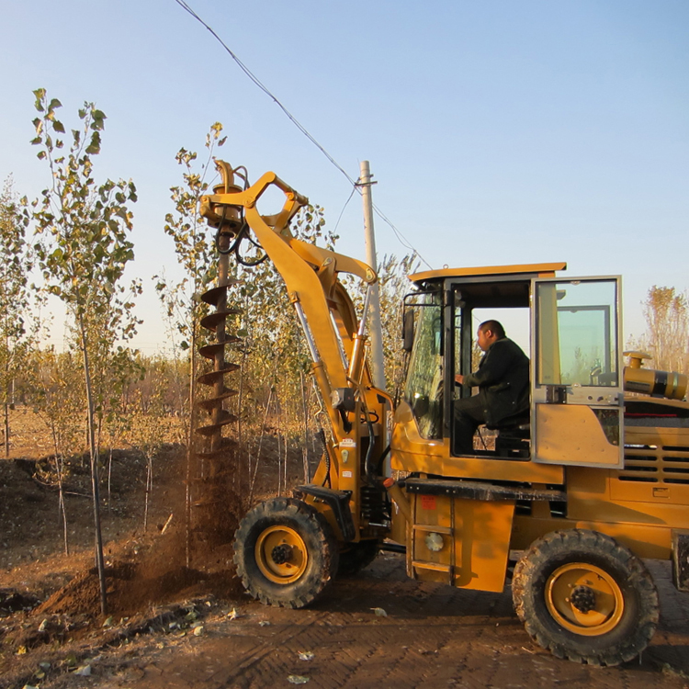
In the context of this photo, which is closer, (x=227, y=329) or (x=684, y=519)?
(x=684, y=519)

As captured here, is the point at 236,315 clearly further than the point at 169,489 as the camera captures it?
Yes

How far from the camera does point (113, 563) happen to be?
7.32m

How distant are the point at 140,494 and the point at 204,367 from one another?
6197mm

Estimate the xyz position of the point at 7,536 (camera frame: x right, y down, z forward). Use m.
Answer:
(-5.93, 3.39, 11.05)

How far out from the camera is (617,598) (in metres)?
4.84

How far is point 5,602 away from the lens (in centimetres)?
663

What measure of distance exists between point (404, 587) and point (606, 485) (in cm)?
264

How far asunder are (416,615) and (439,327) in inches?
106

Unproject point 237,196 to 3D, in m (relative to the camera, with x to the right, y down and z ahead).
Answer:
(-1.17, -1.63, 6.88)

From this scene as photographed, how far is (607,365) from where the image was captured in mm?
4996

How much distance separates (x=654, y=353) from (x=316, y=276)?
29590 millimetres

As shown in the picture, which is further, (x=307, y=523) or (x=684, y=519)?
(x=307, y=523)

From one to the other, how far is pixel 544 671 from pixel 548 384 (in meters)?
2.17

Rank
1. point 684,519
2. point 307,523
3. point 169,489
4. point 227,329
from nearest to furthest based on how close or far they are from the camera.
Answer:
point 684,519 → point 307,523 → point 169,489 → point 227,329

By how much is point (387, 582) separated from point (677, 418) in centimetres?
345

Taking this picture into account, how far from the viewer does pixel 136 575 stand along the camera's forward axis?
678 centimetres

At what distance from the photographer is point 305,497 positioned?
6.27m

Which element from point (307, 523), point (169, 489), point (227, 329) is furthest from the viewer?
point (227, 329)

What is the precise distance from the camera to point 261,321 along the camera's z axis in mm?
11672

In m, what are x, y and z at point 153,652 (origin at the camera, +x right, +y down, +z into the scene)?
(-1.44, 2.33, 4.74)

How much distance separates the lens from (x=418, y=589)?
6.71 m

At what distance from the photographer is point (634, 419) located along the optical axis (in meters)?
5.61
